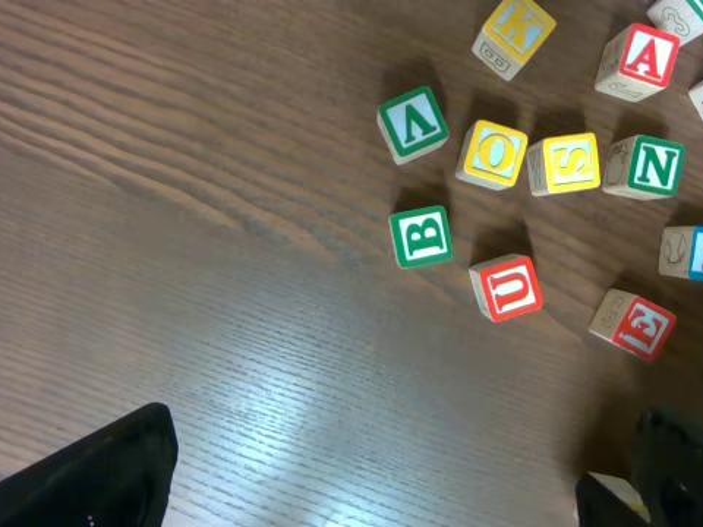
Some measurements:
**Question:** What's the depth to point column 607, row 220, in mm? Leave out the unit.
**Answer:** 278

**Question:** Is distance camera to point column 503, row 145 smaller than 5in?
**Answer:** nope

